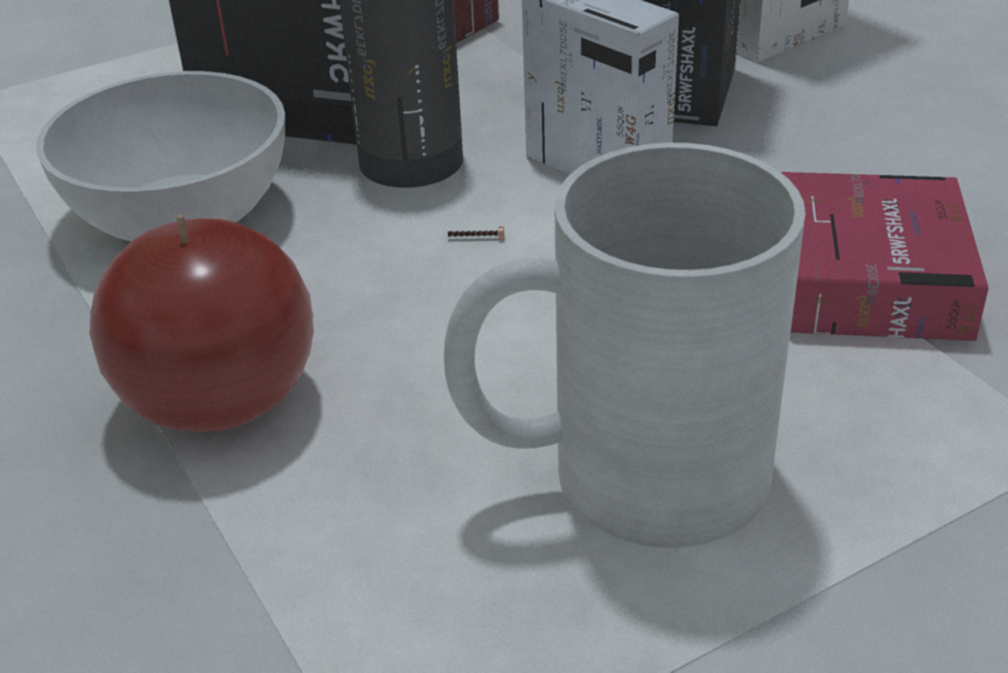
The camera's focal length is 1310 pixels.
What's the camera depth reading for the mug seen at <655, 340>? Answer: The distance between the camera and the mug seen at <655, 340> comes out to 37.6 cm.
Depth estimate for the bolt seen at <477, 233>, please. Answer: The estimated depth of the bolt seen at <477, 233> from the camera is 57.2 cm.
For this image, determine the depth of the bowl seen at <164, 150>. Answer: The depth of the bowl seen at <164, 150> is 61.8 cm.
For this photo, is the box seen at <887, 258> or the spot at <675, 409> closer to the camera? Answer: Comparing the box seen at <887, 258> and the spot at <675, 409>, the smaller distance from the camera belongs to the spot at <675, 409>.
i need the depth for the spot at <390, 72> Answer: The distance between the camera and the spot at <390, 72> comes out to 57.4 cm.
How far does the spot at <786, 389> lie from the point of view of this shot? Answer: Seen from the camera, the spot at <786, 389> lies at a depth of 48.8 cm.
how far apart the bowl seen at <164, 150> and the mug seen at <655, 340> Answer: The distance separating the bowl seen at <164, 150> and the mug seen at <655, 340> is roughly 32.8 cm.
